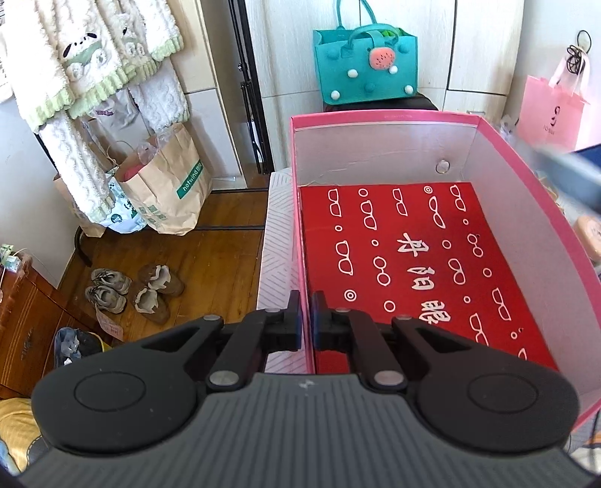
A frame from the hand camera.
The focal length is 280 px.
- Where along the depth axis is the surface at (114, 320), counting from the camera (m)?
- About 0.926 m
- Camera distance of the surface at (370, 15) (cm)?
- About 68.5 cm
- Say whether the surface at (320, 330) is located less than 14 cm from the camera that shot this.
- Yep
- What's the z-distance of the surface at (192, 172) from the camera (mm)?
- About 967 mm
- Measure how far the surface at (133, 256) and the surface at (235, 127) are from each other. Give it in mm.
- About 749 mm
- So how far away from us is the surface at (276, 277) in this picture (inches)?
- About 10.2 in
